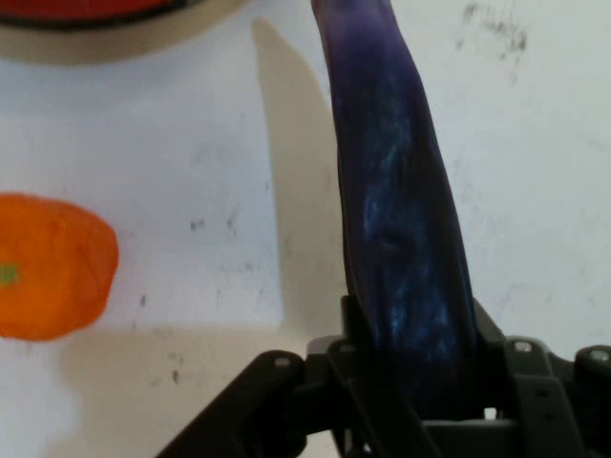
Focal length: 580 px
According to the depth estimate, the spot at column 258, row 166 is 0.268 m from the camera.
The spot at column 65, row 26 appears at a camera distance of 0.244 m.
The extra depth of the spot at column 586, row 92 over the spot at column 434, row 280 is 0.132 m.
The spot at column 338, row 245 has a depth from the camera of 0.267 m.
